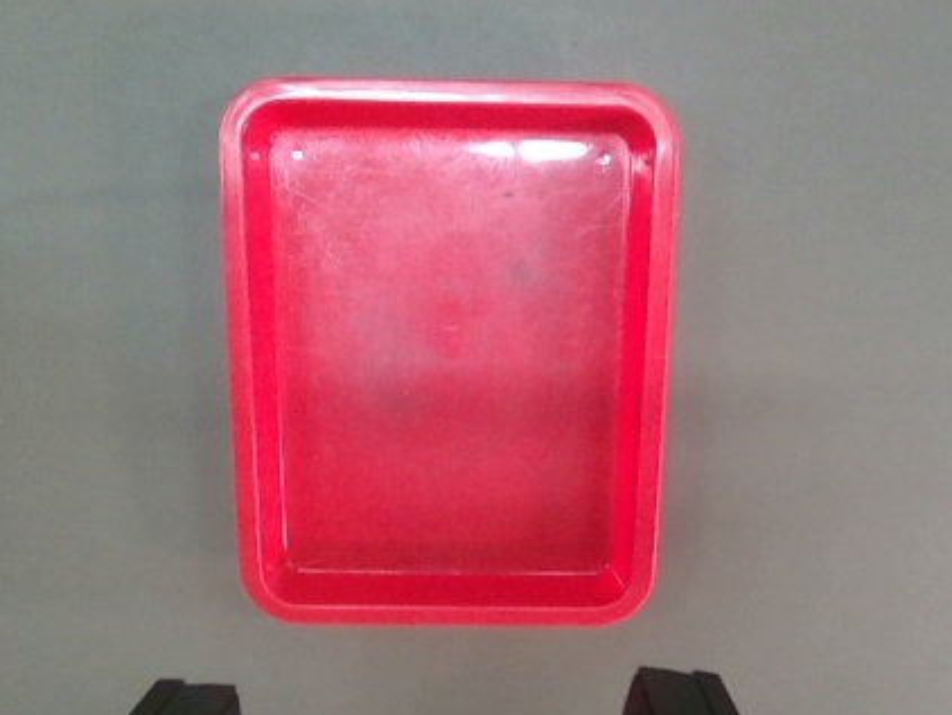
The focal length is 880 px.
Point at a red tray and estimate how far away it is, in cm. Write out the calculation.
Position in the image: (450, 249)
Opposite edges: (448, 84), (448, 623)
Apparent size = 623 - 84 = 539 px
Physical size ~ 33.1 cm
Distance from the camera = focal length * physical size / apparent size = 880 * 33.1 / 539 = 54.0 cm
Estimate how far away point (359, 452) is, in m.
0.568
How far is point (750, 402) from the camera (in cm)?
56.7
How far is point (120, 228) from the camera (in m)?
0.538
